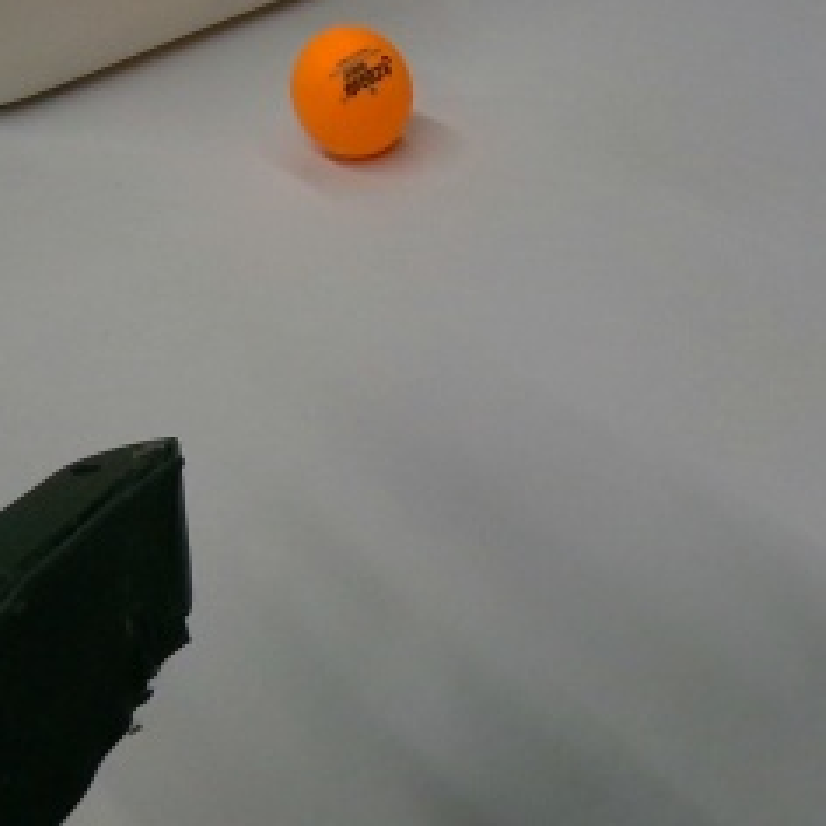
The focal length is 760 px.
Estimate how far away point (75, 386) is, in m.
0.193
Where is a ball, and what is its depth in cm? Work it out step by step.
Pixel: (351, 89)
Edge pixels: (292, 92), (411, 92)
Apparent size = 411 − 292 = 119 px
Real size ≈ 3.8 cm
Distance from the camera = focal length × real size / apparent size = 760 × 3.8 / 119 = 24.3 cm
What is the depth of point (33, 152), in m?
0.267
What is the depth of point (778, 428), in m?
0.178
